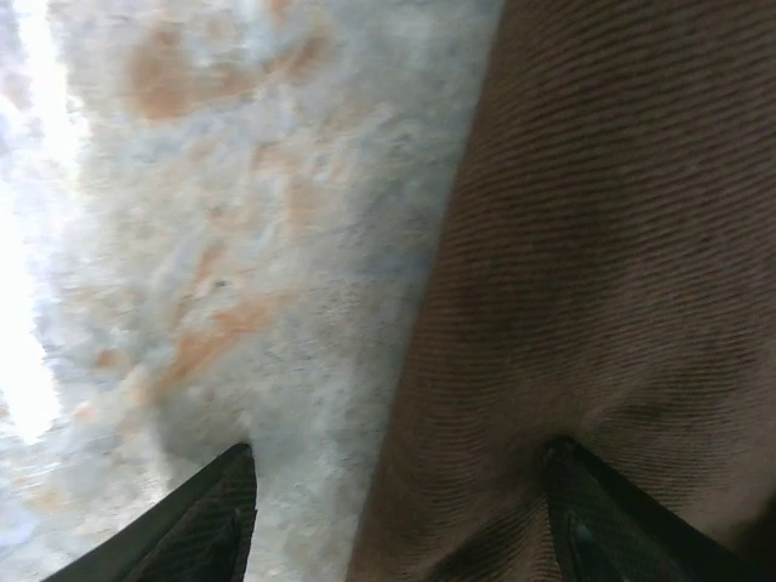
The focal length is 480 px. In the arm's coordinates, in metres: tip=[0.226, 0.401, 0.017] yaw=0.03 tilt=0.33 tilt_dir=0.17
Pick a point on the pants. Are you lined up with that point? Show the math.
Pants: pixel (606, 243)
Where the gripper would land: (402, 467)
Gap right in the image: about 0.028 m
Gap up in the image: about 0.047 m
Image right, in the arm's axes = (cos(yaw), sin(yaw)) = (cos(0.03), sin(0.03)) = (1.000, 0.030)
Image up, in the arm's axes = (-sin(yaw), cos(yaw)) = (-0.030, 1.000)
Move = gap right * image right + gap up * image up = 0.028 * (1.000, 0.030) + 0.047 * (-0.030, 1.000) = (0.027, 0.048) m
Target = tip + move = (0.226, 0.401) + (0.027, 0.048) = (0.253, 0.449) m
Distance to move = sqrt(0.027^2 + 0.048^2) = 0.055 m
Lined up (within 0.02 m)? 0.055 >= 0.02, so no
